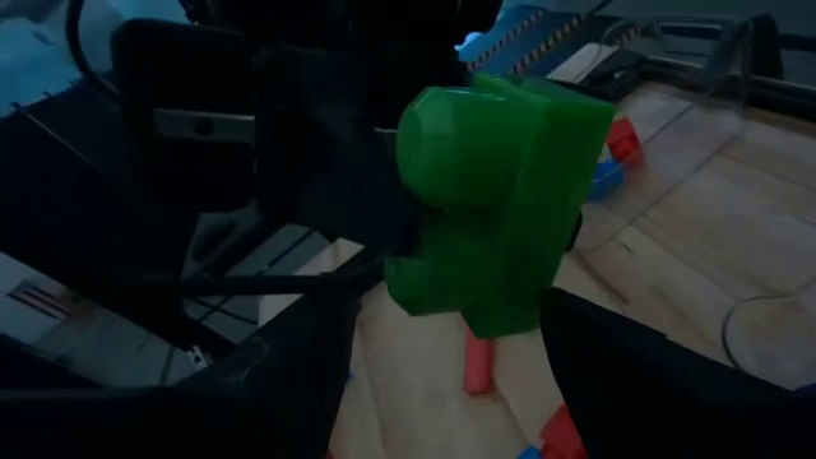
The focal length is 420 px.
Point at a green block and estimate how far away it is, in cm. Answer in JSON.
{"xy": [500, 139], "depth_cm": 8.3}
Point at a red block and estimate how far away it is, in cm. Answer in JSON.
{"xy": [621, 138], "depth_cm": 46.6}
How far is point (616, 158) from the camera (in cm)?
47.1
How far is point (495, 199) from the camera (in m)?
0.089
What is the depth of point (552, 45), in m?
2.674
